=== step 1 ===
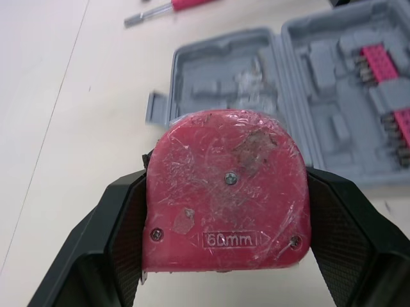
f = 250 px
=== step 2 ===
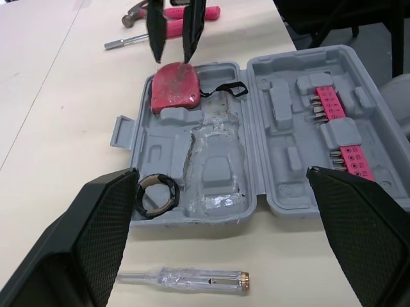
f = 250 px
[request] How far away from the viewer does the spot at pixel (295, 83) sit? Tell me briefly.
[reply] That's 0.281 meters.
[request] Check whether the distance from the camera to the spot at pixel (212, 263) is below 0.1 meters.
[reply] No
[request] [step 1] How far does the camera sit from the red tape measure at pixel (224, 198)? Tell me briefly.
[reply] The camera is 0.081 meters from the red tape measure at pixel (224, 198).
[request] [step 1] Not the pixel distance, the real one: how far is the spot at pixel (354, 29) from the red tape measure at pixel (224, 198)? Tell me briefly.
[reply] Somewhere around 0.282 meters.
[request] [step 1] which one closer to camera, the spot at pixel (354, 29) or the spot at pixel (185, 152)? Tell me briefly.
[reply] That would be the spot at pixel (185, 152).
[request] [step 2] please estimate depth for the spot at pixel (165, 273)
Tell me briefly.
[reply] The depth is 0.203 meters.
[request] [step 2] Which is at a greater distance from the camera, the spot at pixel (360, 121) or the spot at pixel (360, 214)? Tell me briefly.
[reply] The spot at pixel (360, 121), I'd say.
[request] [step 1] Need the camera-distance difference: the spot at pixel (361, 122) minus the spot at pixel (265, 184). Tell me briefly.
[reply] Around 0.128 meters deeper.
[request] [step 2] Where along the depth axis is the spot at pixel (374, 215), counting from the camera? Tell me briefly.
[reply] I'd say 0.065 meters.
